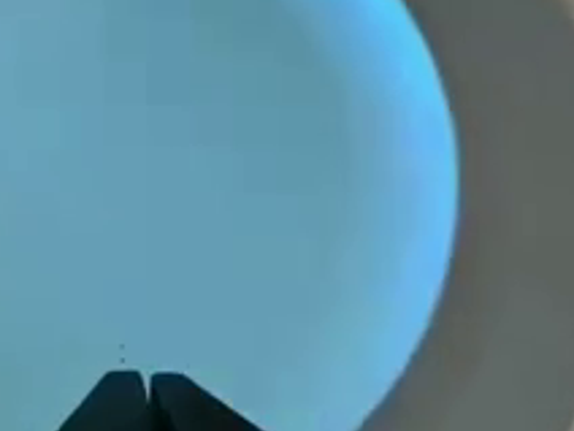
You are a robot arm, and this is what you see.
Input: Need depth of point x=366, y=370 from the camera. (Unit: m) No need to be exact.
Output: 0.29 metres.
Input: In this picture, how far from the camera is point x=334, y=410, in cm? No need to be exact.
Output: 28 centimetres.
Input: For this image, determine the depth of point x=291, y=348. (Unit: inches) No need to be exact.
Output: 12 inches.
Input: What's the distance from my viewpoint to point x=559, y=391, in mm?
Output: 314 millimetres.
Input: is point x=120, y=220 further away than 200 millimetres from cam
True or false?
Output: True.
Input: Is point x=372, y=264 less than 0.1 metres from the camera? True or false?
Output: False.
